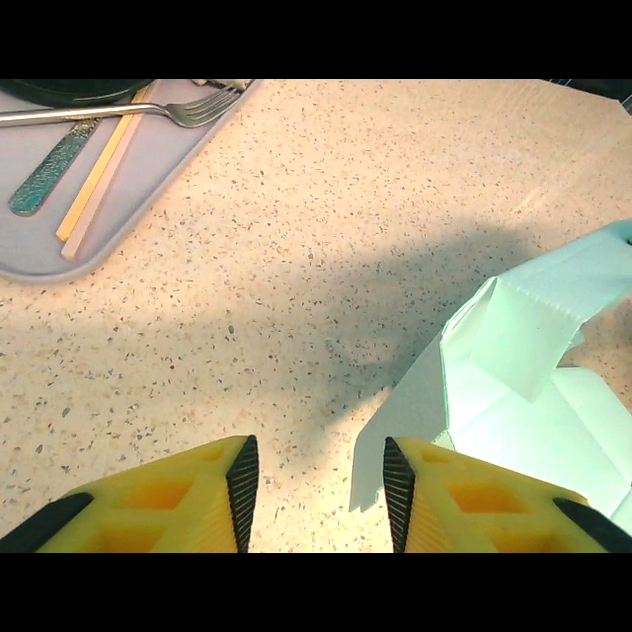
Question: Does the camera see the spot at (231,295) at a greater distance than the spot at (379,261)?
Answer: No.

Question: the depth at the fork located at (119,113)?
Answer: Around 27.3cm.

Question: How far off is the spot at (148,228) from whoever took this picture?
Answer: Around 25.2cm.

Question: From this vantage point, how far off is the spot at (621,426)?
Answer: Around 30.2cm.

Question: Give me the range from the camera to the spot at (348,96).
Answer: Around 39.9cm.

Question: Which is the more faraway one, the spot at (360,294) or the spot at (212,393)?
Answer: The spot at (360,294).

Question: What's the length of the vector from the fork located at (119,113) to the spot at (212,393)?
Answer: Around 21.4cm.

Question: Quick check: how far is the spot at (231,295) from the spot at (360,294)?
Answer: Around 9.4cm.

